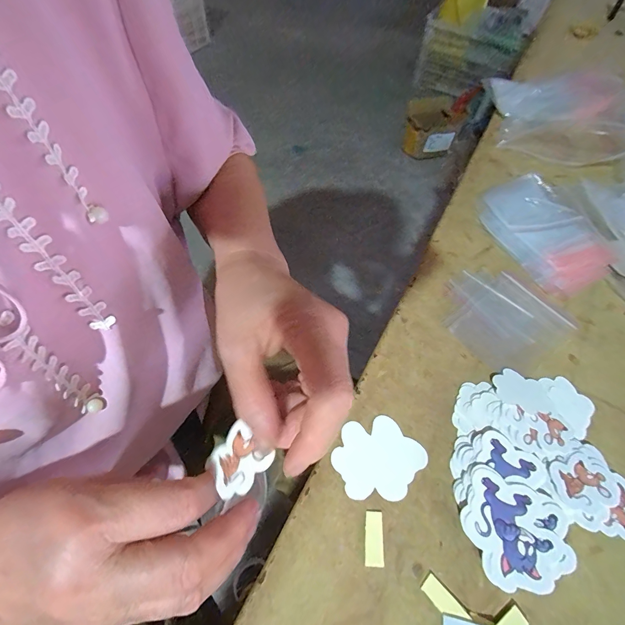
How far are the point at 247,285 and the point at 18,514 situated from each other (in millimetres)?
152

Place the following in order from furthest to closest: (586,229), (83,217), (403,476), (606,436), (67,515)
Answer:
(586,229)
(606,436)
(403,476)
(83,217)
(67,515)

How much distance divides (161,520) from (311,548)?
9.4 cm

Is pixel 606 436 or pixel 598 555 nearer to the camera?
pixel 598 555

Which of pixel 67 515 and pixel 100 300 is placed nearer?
pixel 67 515

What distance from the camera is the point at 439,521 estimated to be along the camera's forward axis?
21.3cm

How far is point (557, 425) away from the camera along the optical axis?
0.24 metres

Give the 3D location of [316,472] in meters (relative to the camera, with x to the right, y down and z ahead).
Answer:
(0.003, 0.108, 0.225)

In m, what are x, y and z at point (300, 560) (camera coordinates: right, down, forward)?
(-0.007, 0.148, 0.198)

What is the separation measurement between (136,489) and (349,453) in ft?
0.43

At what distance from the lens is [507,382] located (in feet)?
0.85

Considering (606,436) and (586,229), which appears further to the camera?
(586,229)

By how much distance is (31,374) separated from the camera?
0.602ft

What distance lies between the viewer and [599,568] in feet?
0.67

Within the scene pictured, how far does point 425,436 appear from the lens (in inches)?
9.45

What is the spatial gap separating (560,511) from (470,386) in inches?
3.57

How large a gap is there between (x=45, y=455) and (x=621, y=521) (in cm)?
37.9

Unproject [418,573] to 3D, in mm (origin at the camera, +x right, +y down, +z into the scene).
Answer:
(64, 156, 199)

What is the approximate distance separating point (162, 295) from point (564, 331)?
1.102ft

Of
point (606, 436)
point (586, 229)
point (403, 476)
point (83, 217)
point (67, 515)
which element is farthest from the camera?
point (586, 229)

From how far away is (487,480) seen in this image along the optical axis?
0.708ft

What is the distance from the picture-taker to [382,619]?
18.7 cm

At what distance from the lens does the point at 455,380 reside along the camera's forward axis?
264 mm
